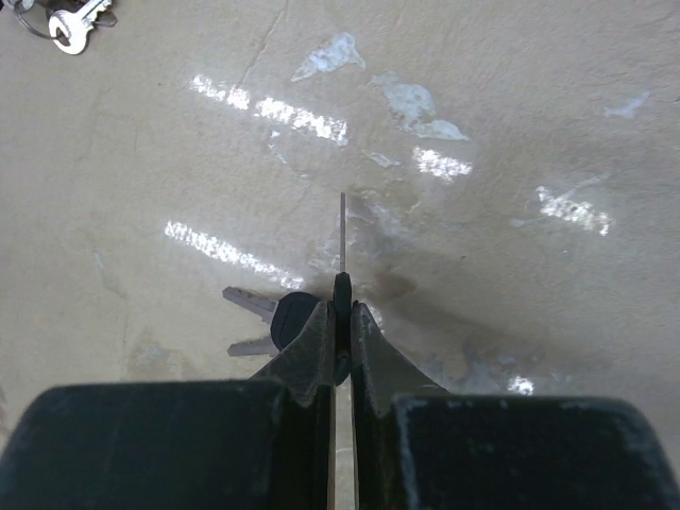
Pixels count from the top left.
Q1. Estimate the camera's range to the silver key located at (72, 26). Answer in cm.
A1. about 19.7 cm

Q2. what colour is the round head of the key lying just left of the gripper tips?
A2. black

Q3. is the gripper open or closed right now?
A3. it's closed, with its fingertips together in the middle.

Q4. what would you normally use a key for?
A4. it's used to lock or unlock something, like a door.

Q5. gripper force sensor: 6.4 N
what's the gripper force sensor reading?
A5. the gripper force sensor reads 6.4 N.

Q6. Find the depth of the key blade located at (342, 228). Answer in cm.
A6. about 17.6 cm

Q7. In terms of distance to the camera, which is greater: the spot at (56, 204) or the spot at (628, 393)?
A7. the spot at (56, 204)

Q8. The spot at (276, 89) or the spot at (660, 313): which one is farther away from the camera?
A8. the spot at (276, 89)

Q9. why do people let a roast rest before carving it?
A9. resting helps the meat hold on to its juices when it's cut.

